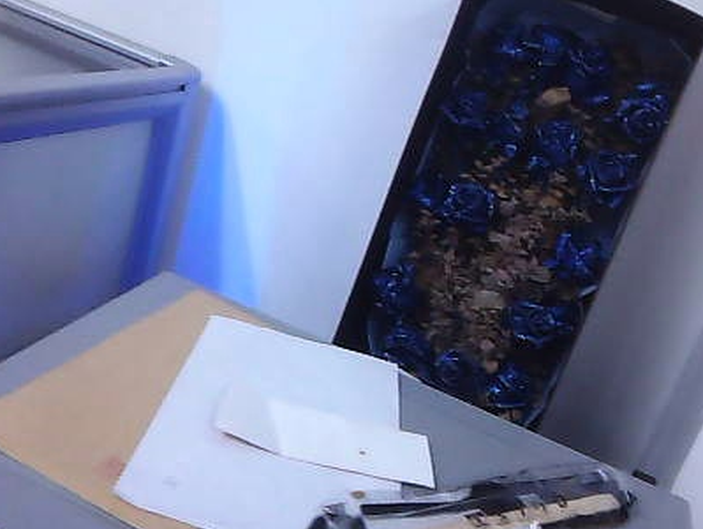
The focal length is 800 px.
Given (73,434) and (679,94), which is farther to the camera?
(679,94)

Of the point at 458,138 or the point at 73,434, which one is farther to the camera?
the point at 458,138

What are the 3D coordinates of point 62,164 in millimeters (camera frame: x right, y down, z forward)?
(-270, -94, 774)

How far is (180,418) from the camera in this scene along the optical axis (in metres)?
0.50

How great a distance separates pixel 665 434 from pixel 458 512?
1.222 feet

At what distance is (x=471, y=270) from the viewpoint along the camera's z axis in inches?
29.48

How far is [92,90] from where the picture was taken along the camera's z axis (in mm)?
747

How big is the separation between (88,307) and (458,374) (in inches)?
17.57

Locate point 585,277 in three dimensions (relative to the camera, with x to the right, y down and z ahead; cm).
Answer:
(21.4, 1.2, 72.0)

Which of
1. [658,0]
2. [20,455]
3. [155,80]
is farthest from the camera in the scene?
[155,80]

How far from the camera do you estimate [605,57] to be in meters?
0.69

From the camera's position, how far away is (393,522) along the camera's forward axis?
466 millimetres

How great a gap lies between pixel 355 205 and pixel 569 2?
0.33m

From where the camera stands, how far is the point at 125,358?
21.37 inches

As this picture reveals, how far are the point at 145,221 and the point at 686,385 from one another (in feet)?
2.02

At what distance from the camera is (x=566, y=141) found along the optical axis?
718 mm

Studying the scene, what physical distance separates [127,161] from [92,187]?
5.3cm

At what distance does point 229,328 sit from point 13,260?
11.08 inches

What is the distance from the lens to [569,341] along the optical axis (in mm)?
709

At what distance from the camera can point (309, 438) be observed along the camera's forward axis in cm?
51.9

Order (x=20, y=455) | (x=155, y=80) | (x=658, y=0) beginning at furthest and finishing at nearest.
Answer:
(x=155, y=80) > (x=658, y=0) > (x=20, y=455)

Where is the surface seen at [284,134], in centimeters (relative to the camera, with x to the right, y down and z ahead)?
(-7.6, -14.8, 91.5)
